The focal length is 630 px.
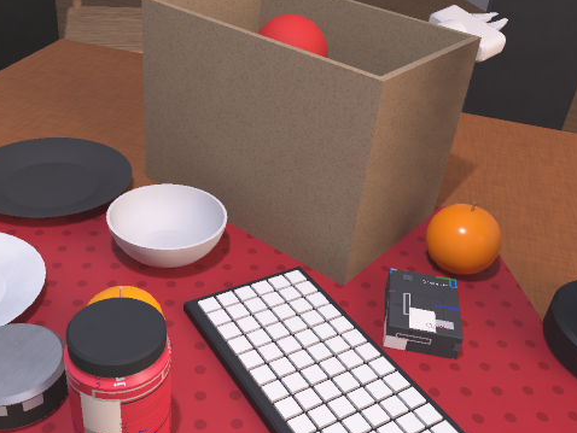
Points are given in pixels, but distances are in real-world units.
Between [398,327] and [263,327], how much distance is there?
0.120 meters

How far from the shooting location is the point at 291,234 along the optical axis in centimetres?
66.7

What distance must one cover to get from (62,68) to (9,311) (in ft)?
2.058

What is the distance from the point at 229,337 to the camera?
54.6cm

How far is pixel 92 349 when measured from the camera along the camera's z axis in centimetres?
39.4

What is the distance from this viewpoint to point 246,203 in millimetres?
692

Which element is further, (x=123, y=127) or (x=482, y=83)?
(x=482, y=83)

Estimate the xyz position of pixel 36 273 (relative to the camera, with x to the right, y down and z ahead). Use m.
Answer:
(-0.237, 0.054, 0.591)

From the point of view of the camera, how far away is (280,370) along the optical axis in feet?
1.705

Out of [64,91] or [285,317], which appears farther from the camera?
[64,91]

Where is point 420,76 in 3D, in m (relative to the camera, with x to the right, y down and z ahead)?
(0.121, -0.128, 0.586)

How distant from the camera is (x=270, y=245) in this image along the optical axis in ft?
2.277

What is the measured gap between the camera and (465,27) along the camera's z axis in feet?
3.514

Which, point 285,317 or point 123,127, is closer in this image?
point 285,317

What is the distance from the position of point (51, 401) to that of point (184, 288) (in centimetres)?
18.0

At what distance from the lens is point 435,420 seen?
0.494 m

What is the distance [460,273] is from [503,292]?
5.0cm
